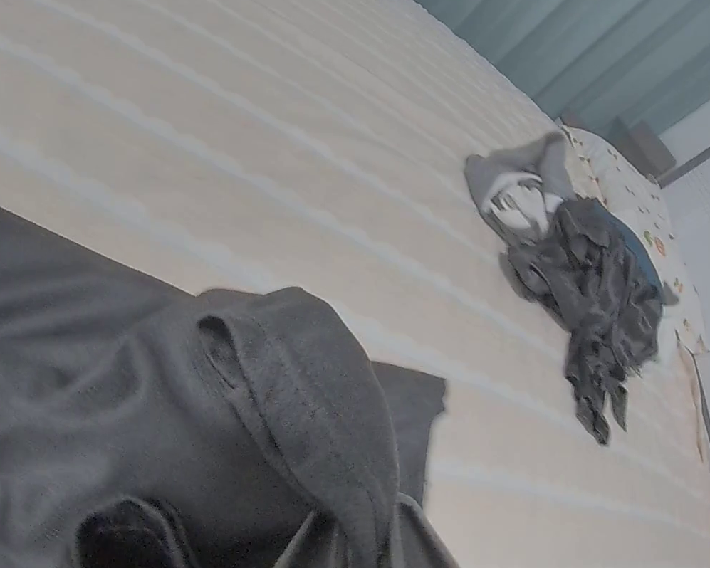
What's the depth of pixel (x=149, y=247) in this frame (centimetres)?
Approximately 19.9 cm
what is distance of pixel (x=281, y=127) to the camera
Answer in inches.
Approximately 12.4 in
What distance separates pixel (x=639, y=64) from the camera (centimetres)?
Approximately 111.7 cm
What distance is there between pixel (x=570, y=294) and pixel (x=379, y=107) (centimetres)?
Approximately 31.8 cm
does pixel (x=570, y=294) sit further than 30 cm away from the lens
Yes
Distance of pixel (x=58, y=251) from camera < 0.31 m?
Yes
